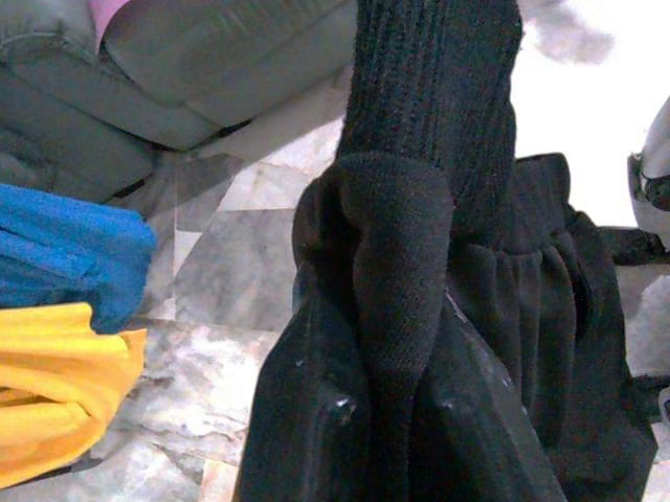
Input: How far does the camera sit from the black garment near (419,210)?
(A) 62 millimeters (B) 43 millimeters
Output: A
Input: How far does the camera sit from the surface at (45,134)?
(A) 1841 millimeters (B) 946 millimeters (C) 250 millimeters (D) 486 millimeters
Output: B
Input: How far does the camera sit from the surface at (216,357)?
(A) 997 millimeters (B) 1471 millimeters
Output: A
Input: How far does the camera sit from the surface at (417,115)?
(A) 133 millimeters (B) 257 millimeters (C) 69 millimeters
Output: C
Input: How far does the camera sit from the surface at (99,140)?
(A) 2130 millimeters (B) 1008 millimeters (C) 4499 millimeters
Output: B
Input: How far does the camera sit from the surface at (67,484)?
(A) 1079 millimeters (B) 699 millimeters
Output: A
